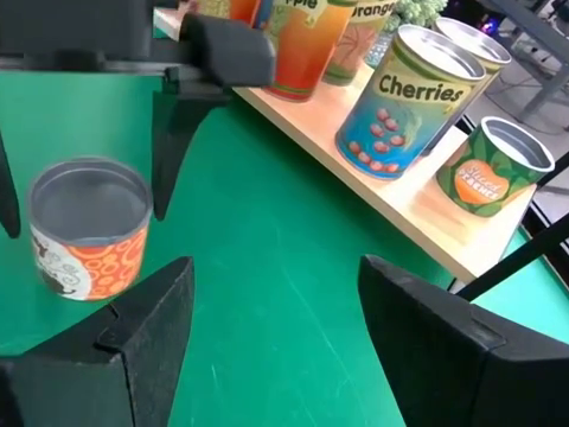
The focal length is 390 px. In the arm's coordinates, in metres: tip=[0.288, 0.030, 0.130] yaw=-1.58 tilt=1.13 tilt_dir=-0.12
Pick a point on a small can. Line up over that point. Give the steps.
Small can: at (352, 51)
Spot straight below the gripper: (204, 418)
Error right in the image ≈ 0.101 m
Error up in the image ≈ 0.305 m
Image right, in the arm's axes = (cos(yaw), sin(yaw)) = (cos(-1.58), sin(-1.58)) = (-0.009, -1.000)
Image up, in the arm's axes = (-sin(yaw), cos(yaw)) = (1.000, -0.009)
Move = error right * image right + error up * image up = 0.101 * (-0.009, -1.000) + 0.305 * (1.000, -0.009) = (0.304, -0.104) m
Target = tip + move = (0.288, 0.030) + (0.304, -0.104) = (0.592, -0.074) m
Distance to move = sqrt(0.304^2 + (-0.104)^2) = 0.321 m
Lined up before moving (within 0.02 m)? 0.321 >= 0.02, so no
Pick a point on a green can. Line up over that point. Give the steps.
Green can: at (503, 160)
Spot straight below the gripper: (204, 418)
Error right in the image ≈ 0.194 m
Error up in the image ≈ 0.165 m
Image right, in the arm's axes = (cos(yaw), sin(yaw)) = (cos(-1.58), sin(-1.58)) = (-0.009, -1.000)
Image up, in the arm's axes = (-sin(yaw), cos(yaw)) = (1.000, -0.009)
Move = error right * image right + error up * image up = 0.194 * (-0.009, -1.000) + 0.165 * (1.000, -0.009) = (0.163, -0.195) m
Target = tip + move = (0.288, 0.030) + (0.163, -0.195) = (0.451, -0.165) m
Distance to move = sqrt(0.163^2 + (-0.195)^2) = 0.254 m
Lined up before moving (within 0.02 m)? 0.254 >= 0.02, so no
